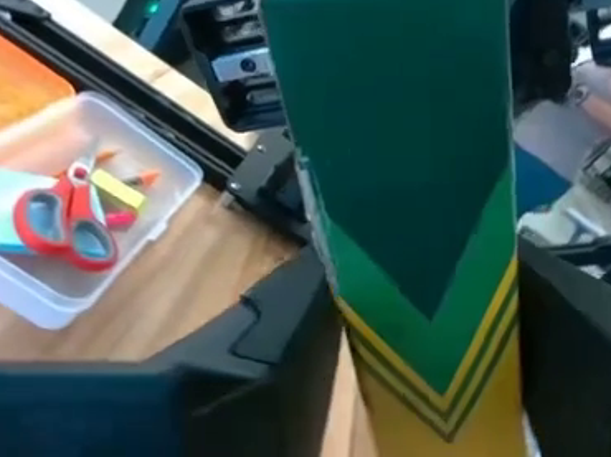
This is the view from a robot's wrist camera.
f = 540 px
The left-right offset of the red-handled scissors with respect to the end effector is 0.226 m to the left.
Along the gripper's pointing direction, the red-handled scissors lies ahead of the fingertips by 0.226 m.
